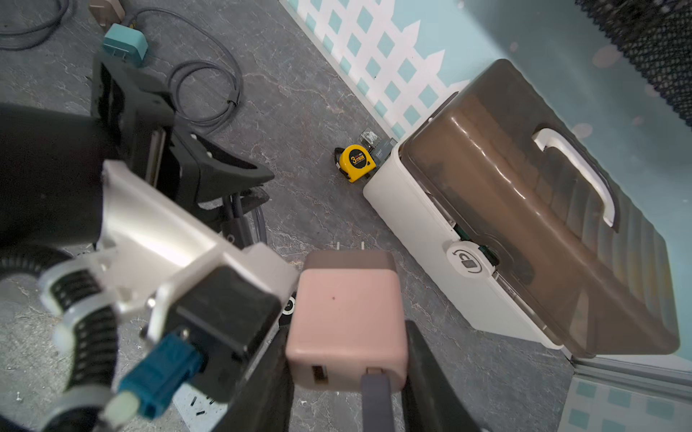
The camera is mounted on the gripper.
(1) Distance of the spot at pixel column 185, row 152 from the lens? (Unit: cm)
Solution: 12.3 centimetres
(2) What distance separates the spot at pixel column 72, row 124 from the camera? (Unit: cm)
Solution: 10.0 centimetres
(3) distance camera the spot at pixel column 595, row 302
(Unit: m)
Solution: 0.249 metres
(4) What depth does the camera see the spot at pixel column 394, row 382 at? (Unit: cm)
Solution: 7.7 centimetres
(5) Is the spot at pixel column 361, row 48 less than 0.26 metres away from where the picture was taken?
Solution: no
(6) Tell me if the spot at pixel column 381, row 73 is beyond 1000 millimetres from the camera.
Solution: no
